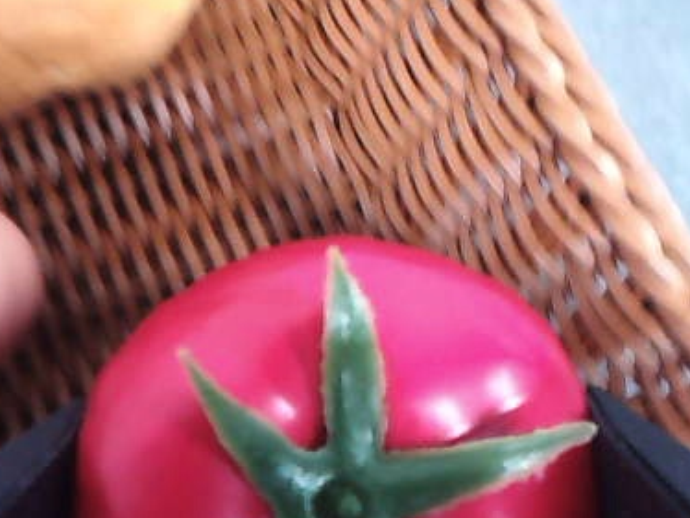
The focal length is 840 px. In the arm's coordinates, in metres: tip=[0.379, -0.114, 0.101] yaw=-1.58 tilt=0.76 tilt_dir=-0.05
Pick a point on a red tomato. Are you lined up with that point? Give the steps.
Red tomato: at (336, 474)
Where the gripper would land if lowered straight down: (347, 417)
Gap right in the image ~ -0.002 m
Gap up in the image ~ -0.010 m
Image right, in the arm's axes = (cos(yaw), sin(yaw)) = (cos(-1.58), sin(-1.58)) = (-0.009, -1.000)
Image up, in the arm's axes = (-sin(yaw), cos(yaw)) = (1.000, -0.009)
Move = gap right * image right + gap up * image up = -0.002 * (-0.009, -1.000) + (-0.010) * (1.000, -0.009) = (-0.010, 0.002) m
New position = tip + move = (0.379, -0.114) + (-0.010, 0.002) = (0.369, -0.112) m
Distance to move = sqrt((-0.010)**2 + 0.002**2) = 0.010 m
Lined up (within 0.02 m)? 0.010 < 0.02, so yes
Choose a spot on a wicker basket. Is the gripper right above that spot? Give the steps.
Wicker basket: at (475, 105)
Where the gripper would land if lowered straight down: (347, 417)
Gap right in the image ~ 0.026 m
Gap up in the image ~ 0.062 m
Image right, in the arm's axes = (cos(yaw), sin(yaw)) = (cos(-1.58), sin(-1.58)) = (-0.009, -1.000)
Image up, in the arm's axes = (-sin(yaw), cos(yaw)) = (1.000, -0.009)
Move = gap right * image right + gap up * image up = 0.026 * (-0.009, -1.000) + 0.062 * (1.000, -0.009) = (0.062, -0.027) m
New position = tip + move = (0.379, -0.114) + (0.062, -0.027) = (0.441, -0.141) m
Distance to move = sqrt(0.062**2 + (-0.027)**2) = 0.068 m
Lined up (within 0.02 m)? 0.068 >= 0.02, so no
